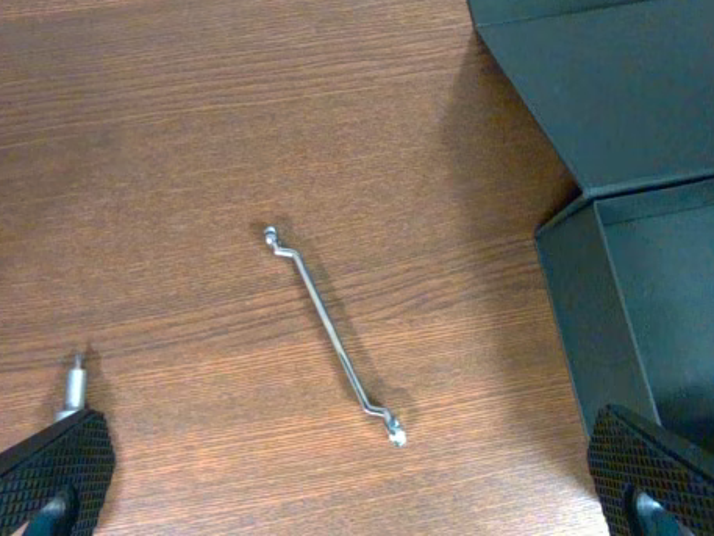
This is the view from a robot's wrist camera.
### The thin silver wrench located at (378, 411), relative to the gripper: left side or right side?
right

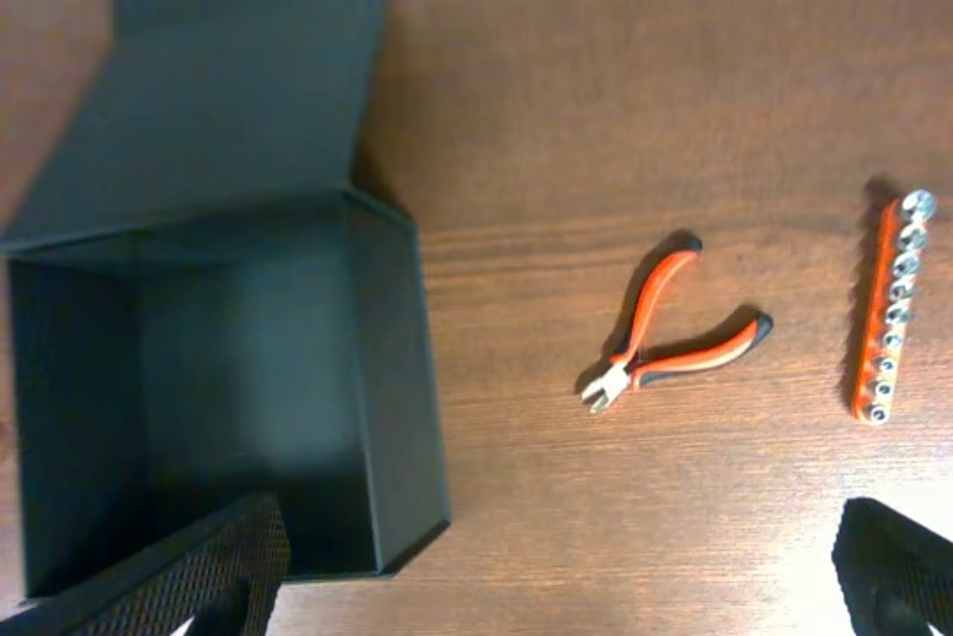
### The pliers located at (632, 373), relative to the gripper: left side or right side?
right

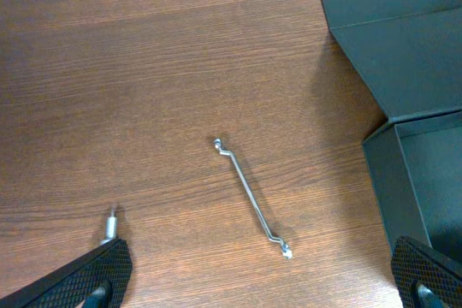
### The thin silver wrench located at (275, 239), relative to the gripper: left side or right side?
right

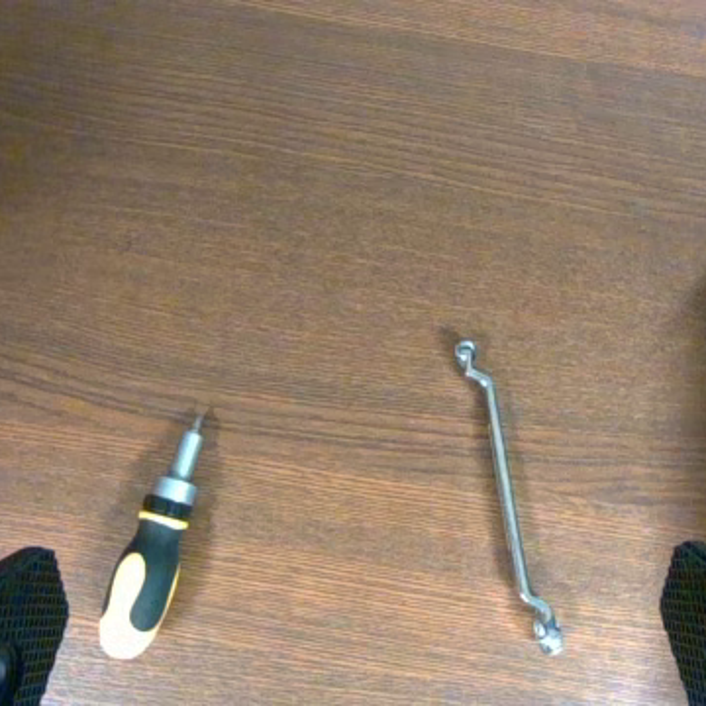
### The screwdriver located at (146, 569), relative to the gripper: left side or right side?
left

